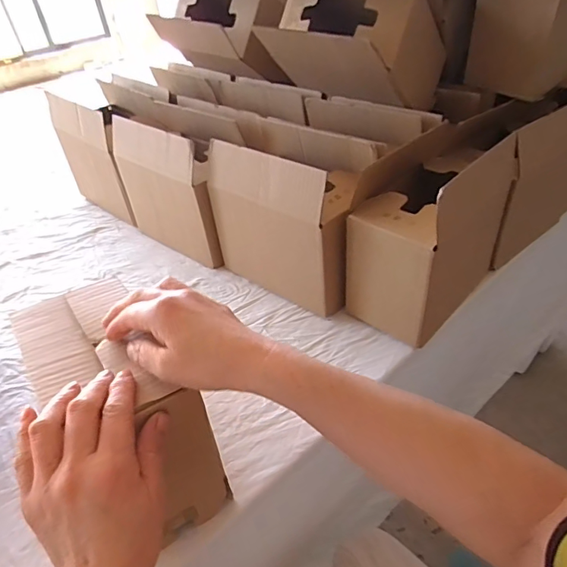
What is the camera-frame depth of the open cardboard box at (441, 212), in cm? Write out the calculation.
Opposite edges: (515, 135), (349, 316)
Real span across the view ≈ 34.9 cm
Apparent span = √((515 - 349)² + (316 - 135)²) = 246 px
Focal length ≈ 450 px
Depth = focal length · real span / apparent span = 450 · 34.9 / 246 = 63.8 cm
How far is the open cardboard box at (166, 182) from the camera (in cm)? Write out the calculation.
Opposite edges: (113, 115), (221, 266)
Real span across the view ≈ 33.0 cm
Apparent span = √((221 - 113)² + (266 - 115)²) = 186 px
Depth = focal length · real span / apparent span = 450 · 33.0 / 186 = 79.8 cm
